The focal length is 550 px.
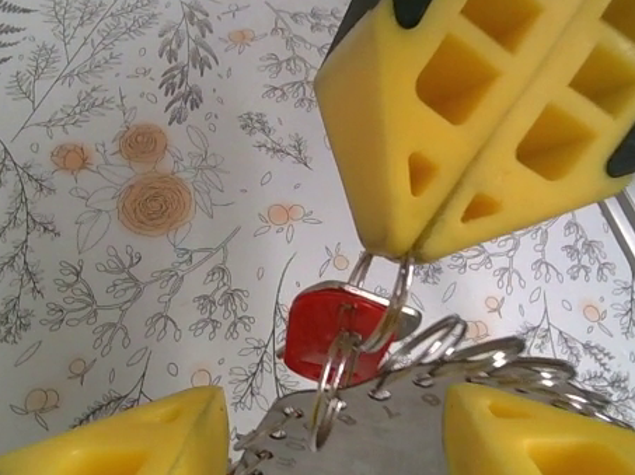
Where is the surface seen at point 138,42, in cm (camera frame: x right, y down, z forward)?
(-11.5, -12.5, 34.5)

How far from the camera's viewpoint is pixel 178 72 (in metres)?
0.337

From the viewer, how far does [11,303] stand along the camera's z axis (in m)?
0.257

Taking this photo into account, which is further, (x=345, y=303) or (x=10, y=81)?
(x=10, y=81)

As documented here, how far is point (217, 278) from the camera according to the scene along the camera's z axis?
10.83 inches

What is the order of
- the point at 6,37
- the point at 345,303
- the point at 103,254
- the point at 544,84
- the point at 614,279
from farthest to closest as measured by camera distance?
1. the point at 6,37
2. the point at 614,279
3. the point at 103,254
4. the point at 345,303
5. the point at 544,84

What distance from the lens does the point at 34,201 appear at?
284 millimetres

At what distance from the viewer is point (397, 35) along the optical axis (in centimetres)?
7.6

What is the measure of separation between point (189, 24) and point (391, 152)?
0.320m

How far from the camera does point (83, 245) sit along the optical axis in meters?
0.275

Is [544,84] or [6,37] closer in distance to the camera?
[544,84]

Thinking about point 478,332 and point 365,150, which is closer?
point 365,150

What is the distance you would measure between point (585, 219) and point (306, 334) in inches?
10.18

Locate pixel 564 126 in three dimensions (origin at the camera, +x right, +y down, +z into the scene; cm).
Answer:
(3.9, -1.8, 8.5)

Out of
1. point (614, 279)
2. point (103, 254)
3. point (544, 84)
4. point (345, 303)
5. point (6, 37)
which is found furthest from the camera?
point (6, 37)

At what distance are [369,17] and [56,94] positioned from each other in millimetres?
293

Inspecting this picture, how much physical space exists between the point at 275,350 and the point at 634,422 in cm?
17.6

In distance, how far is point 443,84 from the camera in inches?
3.38

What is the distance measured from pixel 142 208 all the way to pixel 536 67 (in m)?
0.244

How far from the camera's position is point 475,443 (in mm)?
75

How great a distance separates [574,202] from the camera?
87 mm

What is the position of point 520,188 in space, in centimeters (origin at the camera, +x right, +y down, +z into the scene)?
(3.2, -0.8, 8.5)
